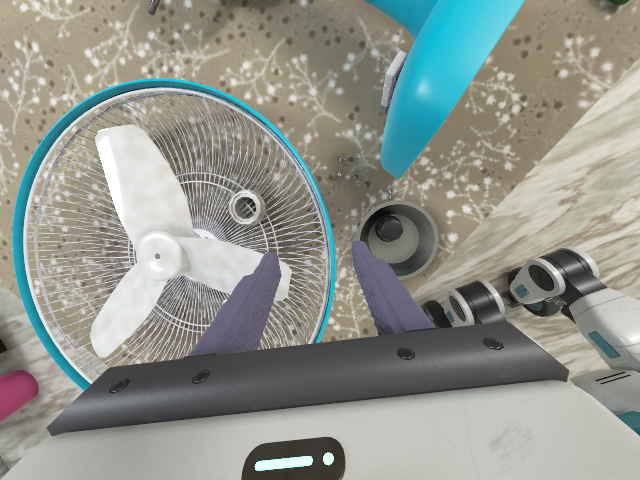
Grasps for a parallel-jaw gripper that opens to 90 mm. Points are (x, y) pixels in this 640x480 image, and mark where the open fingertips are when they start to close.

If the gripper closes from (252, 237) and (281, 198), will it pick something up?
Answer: No

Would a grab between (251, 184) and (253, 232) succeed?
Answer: Yes

